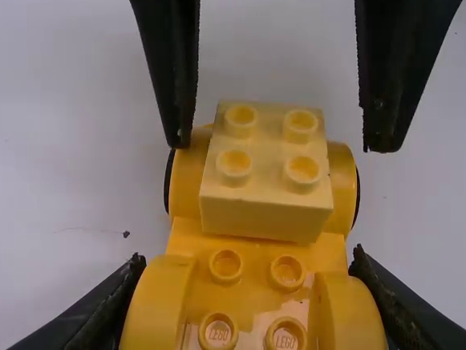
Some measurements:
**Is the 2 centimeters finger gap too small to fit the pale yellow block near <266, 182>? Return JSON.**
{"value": true}

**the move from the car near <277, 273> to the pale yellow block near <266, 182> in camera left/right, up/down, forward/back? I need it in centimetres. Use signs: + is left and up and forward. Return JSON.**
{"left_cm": 0.3, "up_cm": 2.5, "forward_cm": -0.6}

